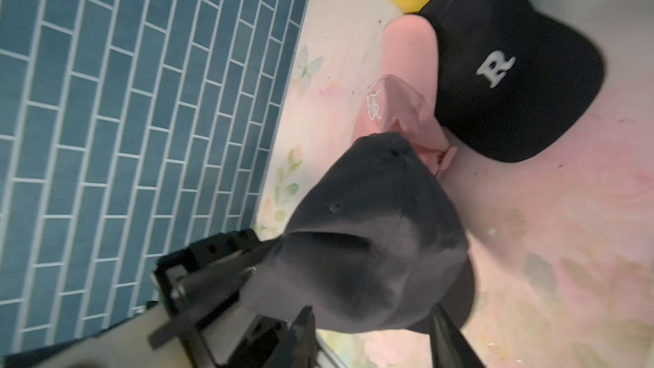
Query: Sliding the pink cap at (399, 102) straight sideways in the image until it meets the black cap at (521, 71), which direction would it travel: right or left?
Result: right
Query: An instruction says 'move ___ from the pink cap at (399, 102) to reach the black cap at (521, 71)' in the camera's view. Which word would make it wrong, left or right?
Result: left
